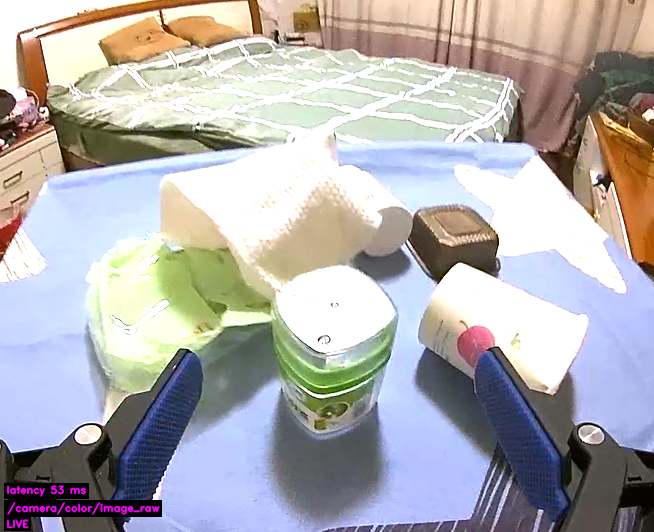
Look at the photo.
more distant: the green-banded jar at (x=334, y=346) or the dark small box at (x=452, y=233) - the dark small box
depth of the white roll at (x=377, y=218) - 23.4 centimeters
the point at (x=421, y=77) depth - 172.2 centimeters
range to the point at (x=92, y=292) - 22.9 centimeters
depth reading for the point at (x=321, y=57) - 202.2 centimeters
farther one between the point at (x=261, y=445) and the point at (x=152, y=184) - the point at (x=152, y=184)
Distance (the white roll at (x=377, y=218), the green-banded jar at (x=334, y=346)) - 10.7 centimeters
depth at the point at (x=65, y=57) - 156.1 centimeters
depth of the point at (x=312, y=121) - 108.8 centimeters
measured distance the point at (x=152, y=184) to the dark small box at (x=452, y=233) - 30.1 centimeters
